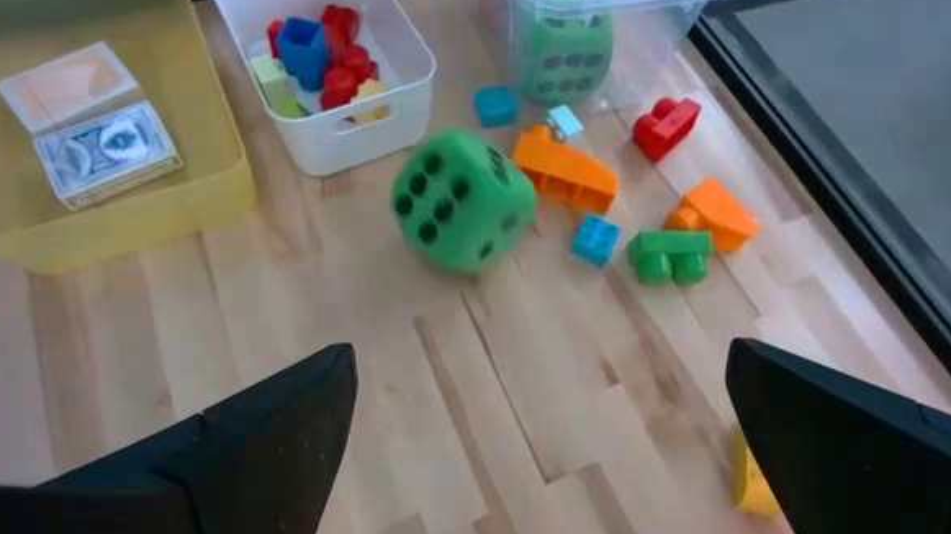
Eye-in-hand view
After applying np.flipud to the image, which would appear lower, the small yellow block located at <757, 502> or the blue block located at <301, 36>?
The blue block
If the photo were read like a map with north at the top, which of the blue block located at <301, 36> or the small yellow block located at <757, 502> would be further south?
The small yellow block
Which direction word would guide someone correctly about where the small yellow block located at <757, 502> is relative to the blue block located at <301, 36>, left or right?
Right
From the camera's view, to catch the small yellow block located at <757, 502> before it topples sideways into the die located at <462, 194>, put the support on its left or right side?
Left
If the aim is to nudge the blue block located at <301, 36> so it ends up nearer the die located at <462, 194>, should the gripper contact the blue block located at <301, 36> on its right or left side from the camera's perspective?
Left
